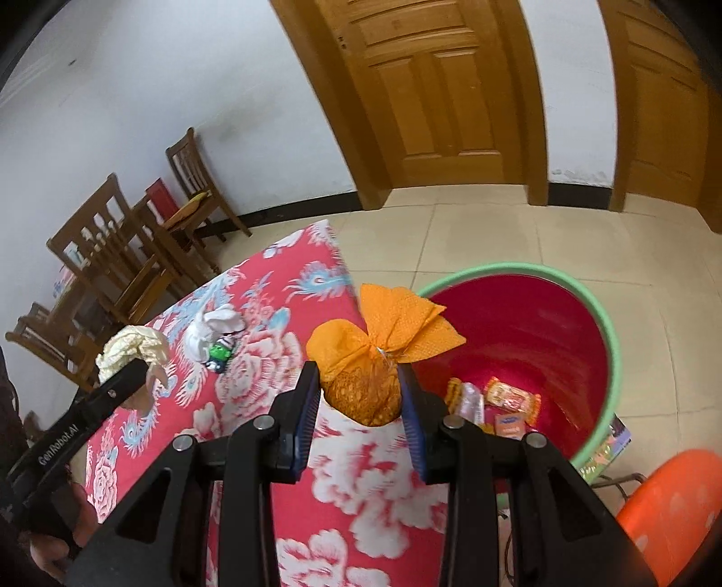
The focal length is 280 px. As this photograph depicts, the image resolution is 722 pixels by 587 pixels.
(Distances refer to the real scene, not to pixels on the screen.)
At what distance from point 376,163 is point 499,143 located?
67.6 cm

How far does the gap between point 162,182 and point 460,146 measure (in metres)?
2.207

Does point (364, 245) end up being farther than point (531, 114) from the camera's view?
Yes

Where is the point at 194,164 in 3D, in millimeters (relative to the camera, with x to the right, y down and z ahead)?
(-1092, -900, 1451)

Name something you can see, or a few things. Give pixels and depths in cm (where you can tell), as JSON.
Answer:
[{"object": "small green toy", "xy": [220, 350], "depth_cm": 28.2}, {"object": "red bin", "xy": [612, 343]}]

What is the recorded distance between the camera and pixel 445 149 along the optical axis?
1253 millimetres

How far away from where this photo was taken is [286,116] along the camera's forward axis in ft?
3.874

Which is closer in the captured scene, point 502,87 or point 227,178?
point 502,87

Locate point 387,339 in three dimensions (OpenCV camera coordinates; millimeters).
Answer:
(13, 18, 122)

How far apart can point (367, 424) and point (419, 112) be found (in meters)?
1.463

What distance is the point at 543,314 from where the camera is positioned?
10.40 inches

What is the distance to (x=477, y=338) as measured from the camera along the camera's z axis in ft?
1.150

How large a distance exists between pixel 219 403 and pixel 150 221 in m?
1.309

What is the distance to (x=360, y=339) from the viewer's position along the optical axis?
0.122 metres

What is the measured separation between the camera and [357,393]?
0.105m

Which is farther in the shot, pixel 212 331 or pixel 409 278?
pixel 409 278

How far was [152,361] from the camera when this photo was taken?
0.152m

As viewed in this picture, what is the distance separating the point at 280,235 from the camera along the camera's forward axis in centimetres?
169.1
